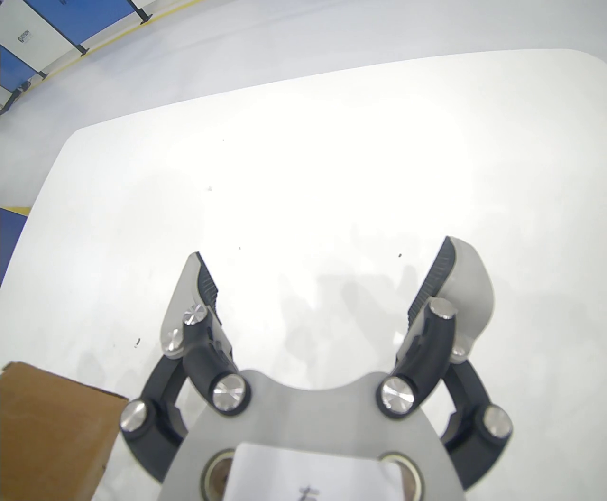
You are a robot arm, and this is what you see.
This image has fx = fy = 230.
(1) Check whether the distance from the camera to the white desk at (333,141) is below 50 cm. Reply YES or NO.
Solution: YES.
(2) Can you tell how far the surface at (251,34) is from the camera in cm?
Solution: Roughly 167.6 cm.
(3) Tell me how far it is between the surface at (505,171) and the white desk at (333,141). I need it in cm.
Solution: Roughly 17.4 cm.
(4) What depth would a depth sensor at the camera report for the surface at (220,153) in cm?
Solution: Roughly 32.2 cm.
(5) Which object lies further away from the lens, the surface at (105,95) or the surface at (505,171)?
Solution: The surface at (105,95).
(6) What is the Euclidean distance between the surface at (177,256) and the surface at (105,95) in cm?
Solution: Roughly 299.3 cm.
(7) What is the distance between the camera and the surface at (289,260) in cm?
Solution: Roughly 23.7 cm.
